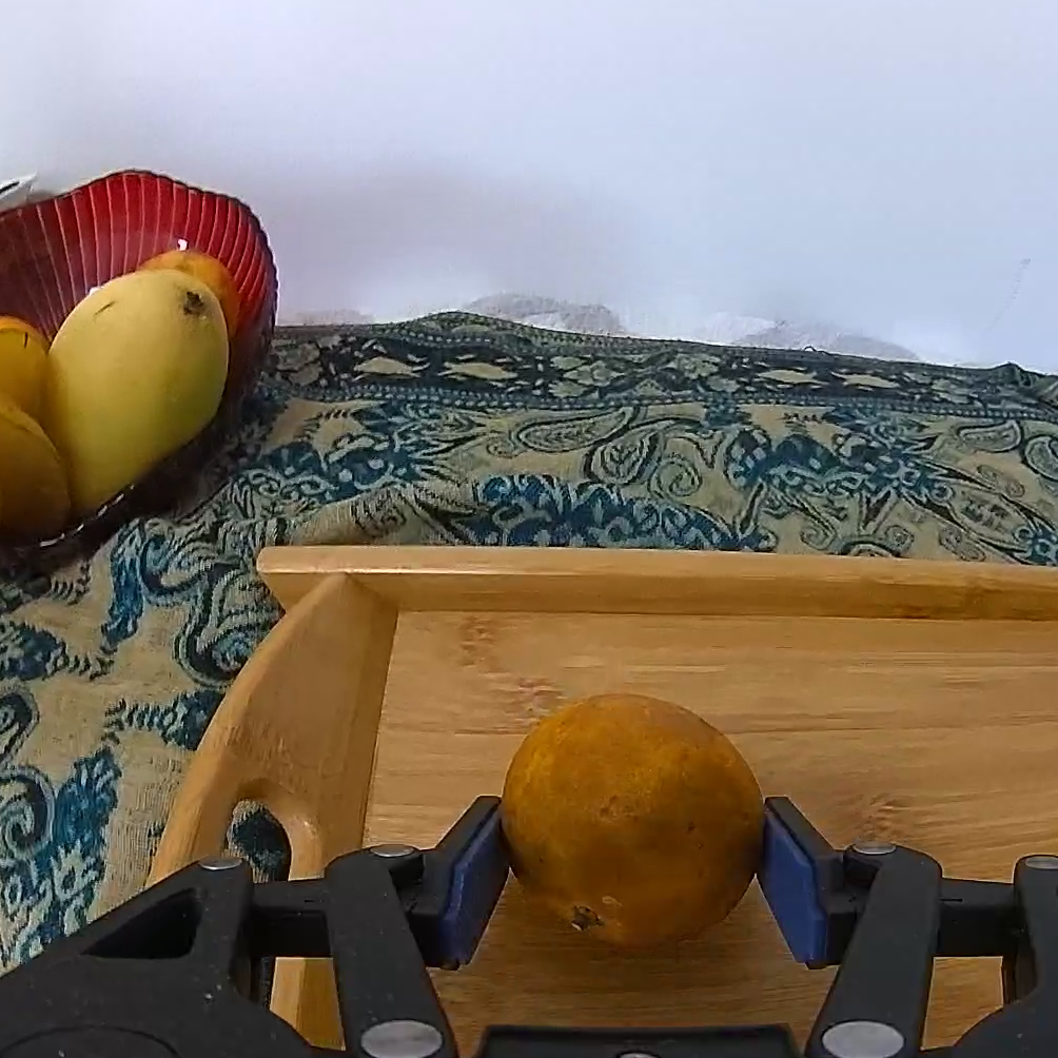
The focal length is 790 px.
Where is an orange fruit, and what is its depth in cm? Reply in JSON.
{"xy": [631, 817], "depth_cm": 12.5}
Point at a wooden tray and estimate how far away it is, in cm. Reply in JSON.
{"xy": [965, 712], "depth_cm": 22.1}
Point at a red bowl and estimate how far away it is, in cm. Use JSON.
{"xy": [35, 260], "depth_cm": 28.4}
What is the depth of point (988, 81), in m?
0.369
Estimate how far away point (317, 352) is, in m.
0.372
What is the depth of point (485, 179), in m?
0.416
